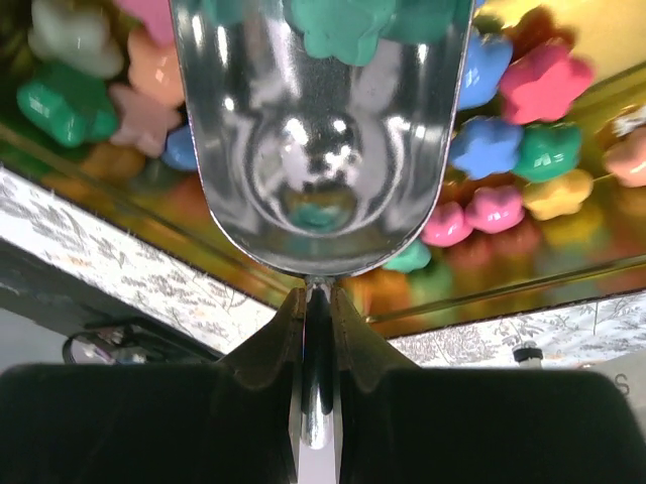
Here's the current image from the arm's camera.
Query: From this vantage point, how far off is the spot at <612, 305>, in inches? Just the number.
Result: 10
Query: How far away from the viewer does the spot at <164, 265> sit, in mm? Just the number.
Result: 252
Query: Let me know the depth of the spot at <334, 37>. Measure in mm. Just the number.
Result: 81
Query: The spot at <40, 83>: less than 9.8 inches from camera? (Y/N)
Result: Y
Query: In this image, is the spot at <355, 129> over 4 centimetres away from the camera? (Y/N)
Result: Y
